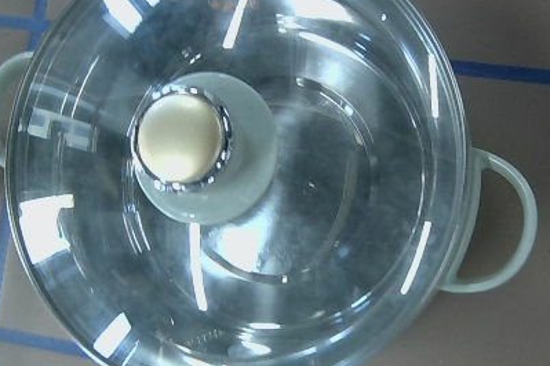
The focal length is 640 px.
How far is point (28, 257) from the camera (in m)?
0.331
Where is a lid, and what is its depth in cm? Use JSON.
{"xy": [237, 152], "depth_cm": 26.6}
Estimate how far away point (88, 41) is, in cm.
34.6
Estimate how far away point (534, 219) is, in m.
0.306
